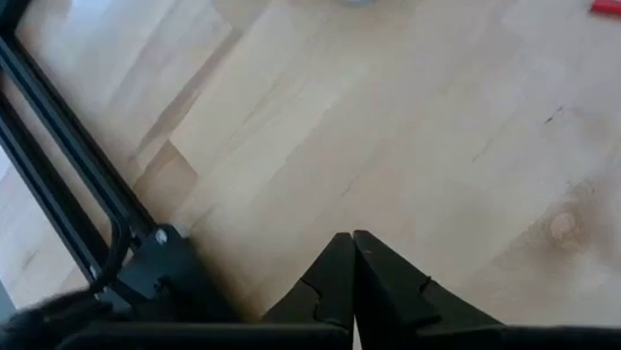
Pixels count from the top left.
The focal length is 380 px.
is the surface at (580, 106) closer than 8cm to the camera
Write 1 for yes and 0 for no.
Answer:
0
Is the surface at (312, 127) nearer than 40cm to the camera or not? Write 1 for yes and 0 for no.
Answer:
1
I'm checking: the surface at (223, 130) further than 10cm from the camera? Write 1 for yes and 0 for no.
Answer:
1
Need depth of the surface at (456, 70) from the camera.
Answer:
23.5cm
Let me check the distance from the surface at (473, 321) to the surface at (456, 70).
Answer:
20.8cm
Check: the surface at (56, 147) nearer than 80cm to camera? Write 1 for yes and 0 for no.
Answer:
1
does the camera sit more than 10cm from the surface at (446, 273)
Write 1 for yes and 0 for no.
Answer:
1
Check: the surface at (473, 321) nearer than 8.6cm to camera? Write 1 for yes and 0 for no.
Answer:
1
